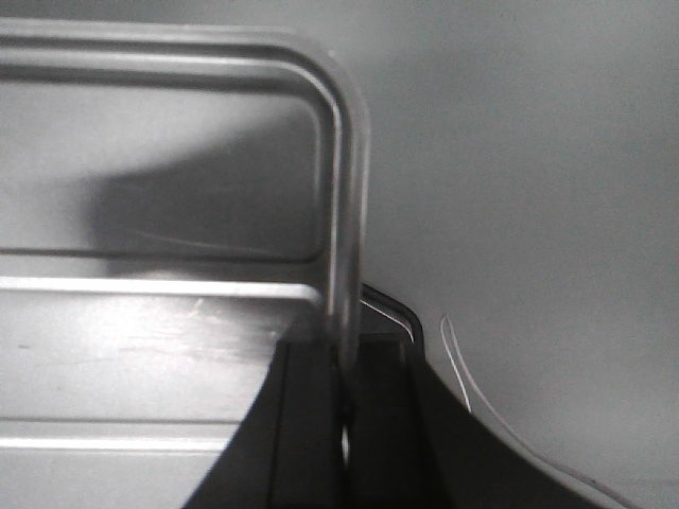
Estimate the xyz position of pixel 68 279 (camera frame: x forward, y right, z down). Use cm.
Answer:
(13.1, -6.7, 1.0)

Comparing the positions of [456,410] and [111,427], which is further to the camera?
[111,427]

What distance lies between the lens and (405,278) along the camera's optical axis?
0.982m

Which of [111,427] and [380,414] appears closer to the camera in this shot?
[380,414]

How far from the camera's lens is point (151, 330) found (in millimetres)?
138

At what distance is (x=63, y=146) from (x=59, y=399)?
7.3 cm

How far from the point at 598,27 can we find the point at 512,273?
0.475m

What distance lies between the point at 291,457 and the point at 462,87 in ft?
3.003

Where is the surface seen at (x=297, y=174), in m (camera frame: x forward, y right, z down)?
(0.121, -0.009, -0.014)

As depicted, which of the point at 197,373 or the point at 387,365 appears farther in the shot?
the point at 197,373

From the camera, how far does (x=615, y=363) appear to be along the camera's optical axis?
0.990 metres

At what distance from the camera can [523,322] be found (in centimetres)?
93.8

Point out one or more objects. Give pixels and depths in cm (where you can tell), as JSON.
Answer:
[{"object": "thin white wire", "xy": [462, 383]}, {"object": "tray", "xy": [160, 319], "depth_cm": 13.5}]

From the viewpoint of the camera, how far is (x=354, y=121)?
11.3cm

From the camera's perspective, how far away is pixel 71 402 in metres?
0.149

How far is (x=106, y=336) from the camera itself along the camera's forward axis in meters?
0.140

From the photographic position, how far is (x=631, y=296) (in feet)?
3.252

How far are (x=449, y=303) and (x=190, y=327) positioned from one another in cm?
84.9
